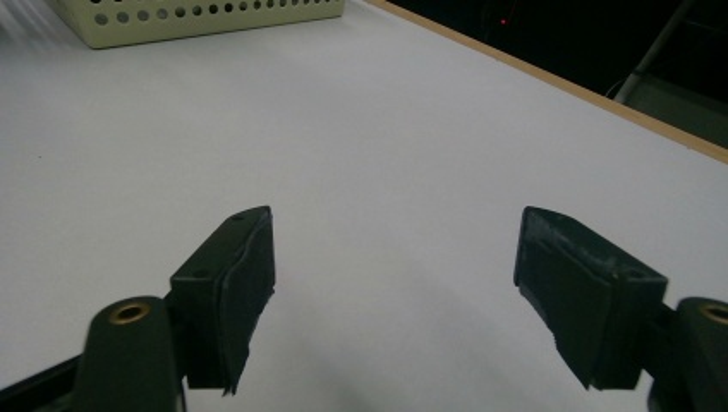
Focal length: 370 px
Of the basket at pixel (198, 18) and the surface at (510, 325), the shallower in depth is the surface at (510, 325).
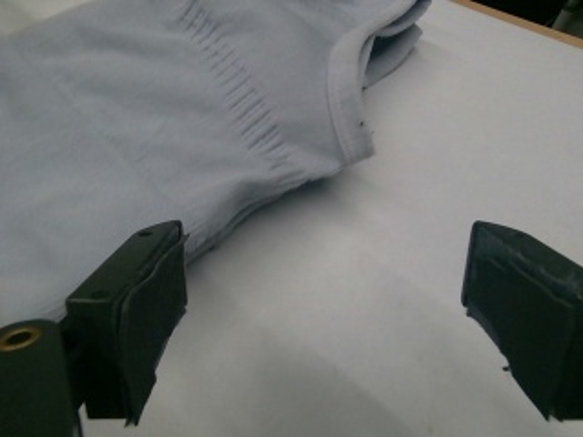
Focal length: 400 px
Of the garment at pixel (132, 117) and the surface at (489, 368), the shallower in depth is the surface at (489, 368).
